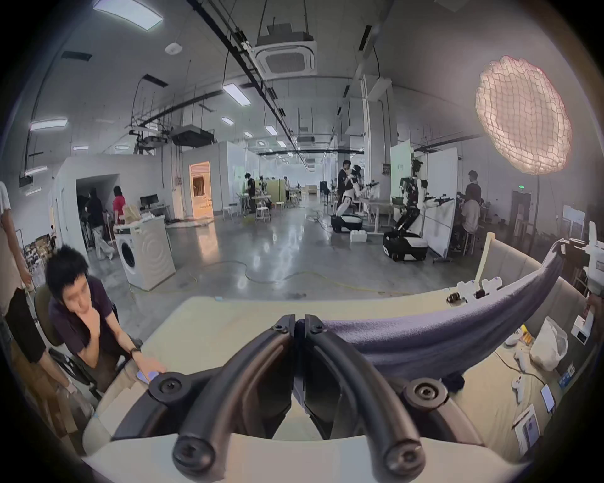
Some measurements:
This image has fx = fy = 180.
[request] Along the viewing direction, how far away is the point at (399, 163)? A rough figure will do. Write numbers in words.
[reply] three hundred forty centimetres
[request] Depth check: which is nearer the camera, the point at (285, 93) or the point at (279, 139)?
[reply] the point at (285, 93)
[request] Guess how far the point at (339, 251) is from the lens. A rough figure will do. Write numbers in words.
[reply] two hundred ninety-two centimetres
